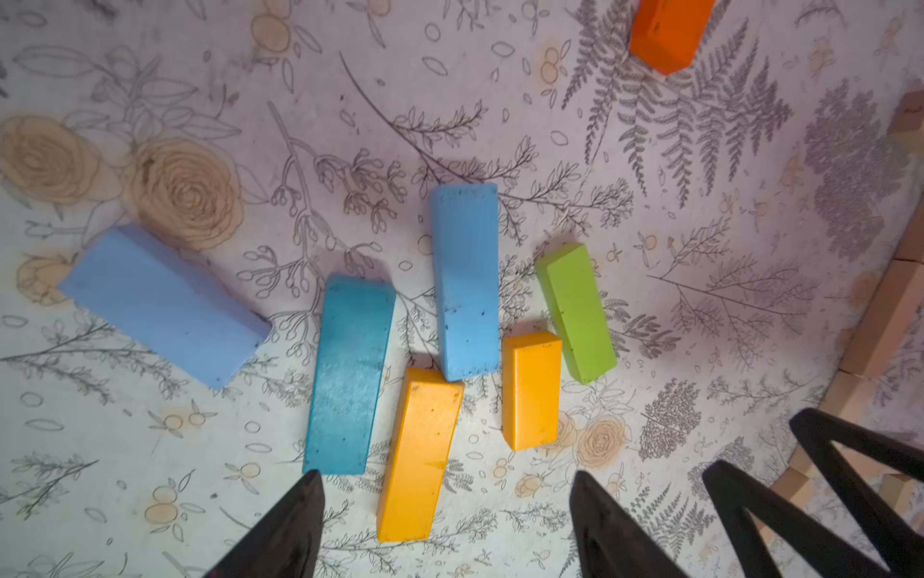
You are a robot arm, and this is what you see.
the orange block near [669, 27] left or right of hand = Right.
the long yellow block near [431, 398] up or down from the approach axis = Down.
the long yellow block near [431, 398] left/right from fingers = 0.4 inches left.
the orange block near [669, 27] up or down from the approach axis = Up.
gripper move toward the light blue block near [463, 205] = 0.2 inches right, 2.3 inches up, 3.1 inches forward.
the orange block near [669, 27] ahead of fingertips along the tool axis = 4.6 inches.
